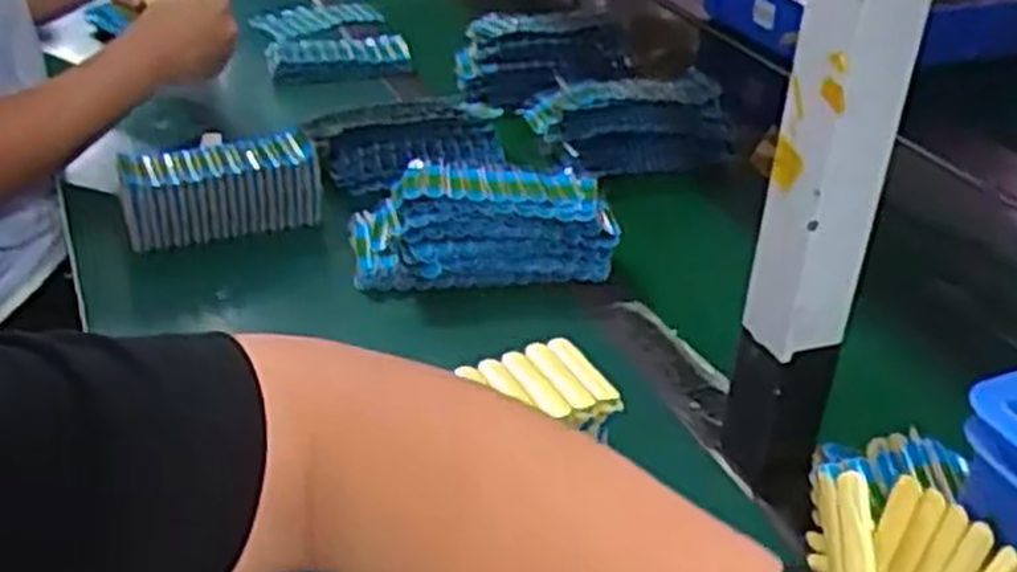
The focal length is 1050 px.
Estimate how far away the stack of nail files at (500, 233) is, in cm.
83.1
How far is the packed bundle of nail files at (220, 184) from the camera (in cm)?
84.6
